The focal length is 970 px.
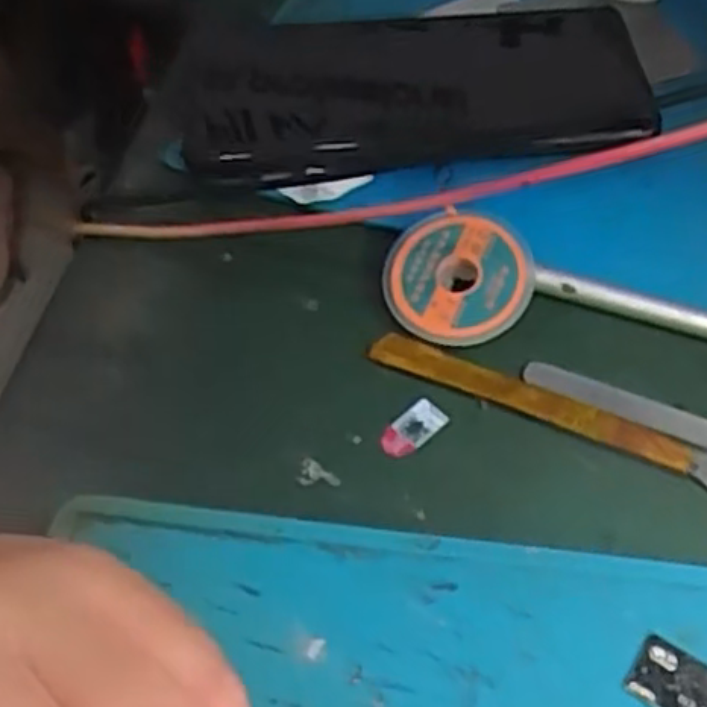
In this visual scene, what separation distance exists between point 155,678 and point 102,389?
0.13 metres

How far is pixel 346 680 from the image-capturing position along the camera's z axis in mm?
233

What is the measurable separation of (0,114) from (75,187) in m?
0.14

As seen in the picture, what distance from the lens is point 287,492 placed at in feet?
0.86

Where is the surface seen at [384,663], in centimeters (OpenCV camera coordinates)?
(0.8, 7.3, 23.4)

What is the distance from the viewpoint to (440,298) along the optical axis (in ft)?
0.95

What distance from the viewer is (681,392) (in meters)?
0.28

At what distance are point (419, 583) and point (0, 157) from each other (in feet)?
4.19

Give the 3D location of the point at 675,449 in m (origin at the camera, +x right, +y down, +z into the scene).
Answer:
(0.090, 0.027, 0.265)

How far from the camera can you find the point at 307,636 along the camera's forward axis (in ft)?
0.79

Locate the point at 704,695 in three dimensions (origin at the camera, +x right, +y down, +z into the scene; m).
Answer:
(0.082, 0.079, 0.223)

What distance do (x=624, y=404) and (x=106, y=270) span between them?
0.16m

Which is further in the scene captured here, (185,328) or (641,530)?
(185,328)

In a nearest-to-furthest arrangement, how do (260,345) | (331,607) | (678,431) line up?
1. (331,607)
2. (678,431)
3. (260,345)

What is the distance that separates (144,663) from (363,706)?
7.2cm

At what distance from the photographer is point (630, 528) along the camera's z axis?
25.2 centimetres

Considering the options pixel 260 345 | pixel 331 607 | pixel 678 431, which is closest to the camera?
pixel 331 607

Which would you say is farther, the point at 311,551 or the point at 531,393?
the point at 531,393

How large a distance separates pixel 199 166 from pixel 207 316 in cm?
6.4

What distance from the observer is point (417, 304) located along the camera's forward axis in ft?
0.96

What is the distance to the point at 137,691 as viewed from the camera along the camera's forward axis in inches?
6.64

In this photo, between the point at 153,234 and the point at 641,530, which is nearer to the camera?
the point at 641,530

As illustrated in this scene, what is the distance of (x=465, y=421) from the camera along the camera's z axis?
0.28 metres
